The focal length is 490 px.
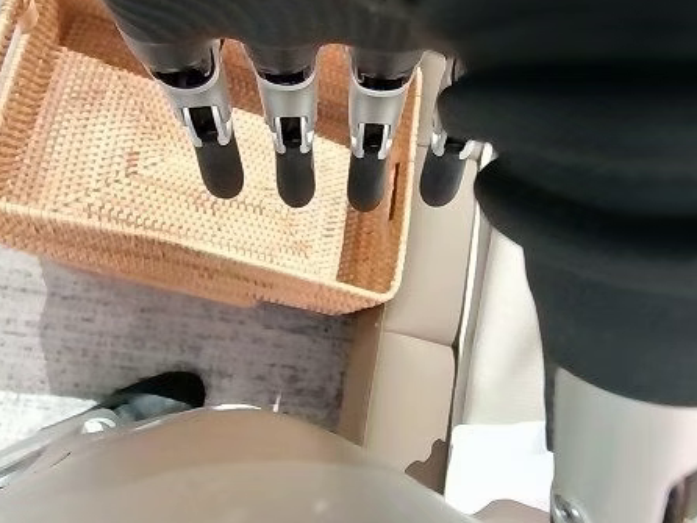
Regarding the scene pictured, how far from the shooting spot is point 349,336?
0.69 m

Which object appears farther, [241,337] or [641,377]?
[241,337]

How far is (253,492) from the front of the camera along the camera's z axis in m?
0.17

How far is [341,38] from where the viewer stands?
0.09 m

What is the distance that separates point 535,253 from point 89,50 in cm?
60.0

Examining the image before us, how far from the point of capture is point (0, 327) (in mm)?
534

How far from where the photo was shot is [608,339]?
0.213 feet

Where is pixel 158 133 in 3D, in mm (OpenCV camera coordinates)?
(-211, -142, 550)

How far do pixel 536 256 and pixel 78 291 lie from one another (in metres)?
0.62

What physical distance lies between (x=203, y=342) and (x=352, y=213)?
0.821 ft

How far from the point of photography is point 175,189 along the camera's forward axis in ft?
1.77

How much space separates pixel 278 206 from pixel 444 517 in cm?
45.8

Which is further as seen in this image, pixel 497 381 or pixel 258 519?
pixel 497 381

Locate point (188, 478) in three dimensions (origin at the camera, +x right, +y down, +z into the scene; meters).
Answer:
(-0.061, 0.082, 0.177)

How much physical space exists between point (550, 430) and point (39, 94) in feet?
1.88

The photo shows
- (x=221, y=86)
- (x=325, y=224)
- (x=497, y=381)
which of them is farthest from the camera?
(x=325, y=224)

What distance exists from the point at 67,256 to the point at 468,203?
15.98 inches

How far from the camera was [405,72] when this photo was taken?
0.13 m

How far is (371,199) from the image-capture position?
0.612 feet

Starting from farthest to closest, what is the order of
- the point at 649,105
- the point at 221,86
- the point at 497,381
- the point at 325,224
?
the point at 325,224 → the point at 497,381 → the point at 221,86 → the point at 649,105

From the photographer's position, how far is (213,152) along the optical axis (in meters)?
0.15

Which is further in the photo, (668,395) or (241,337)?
(241,337)

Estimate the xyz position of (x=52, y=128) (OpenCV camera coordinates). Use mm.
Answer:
(-307, -137, 508)
